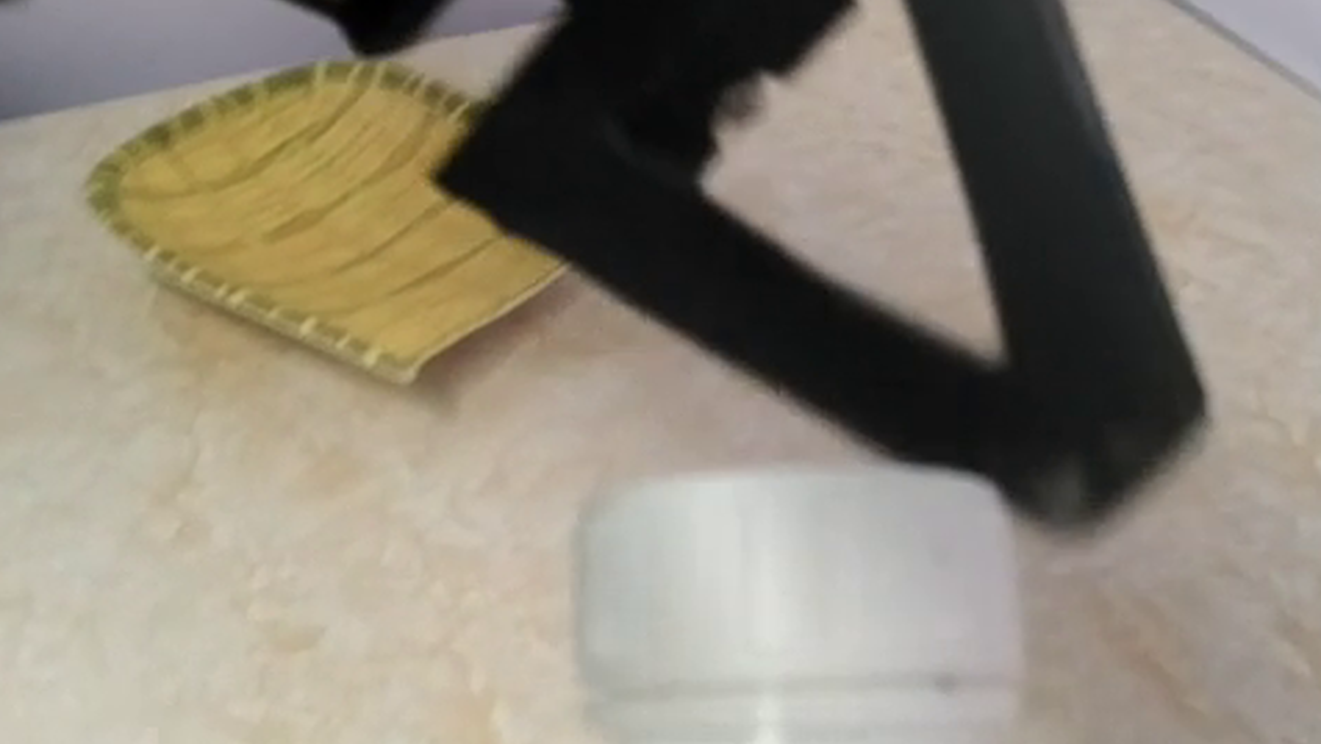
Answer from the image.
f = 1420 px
**the cap at (759, 578) how wide**
about 1.2 centimetres

**Looking at this picture, how long is the cap at (759, 578)?**
about 2.8 centimetres

**Please tell me the depth of the cap at (759, 578) as seen from the camera.**
about 7.9 centimetres

**In this picture, how far from the camera is the white bottle at (800, 634)?**
about 7.8 centimetres

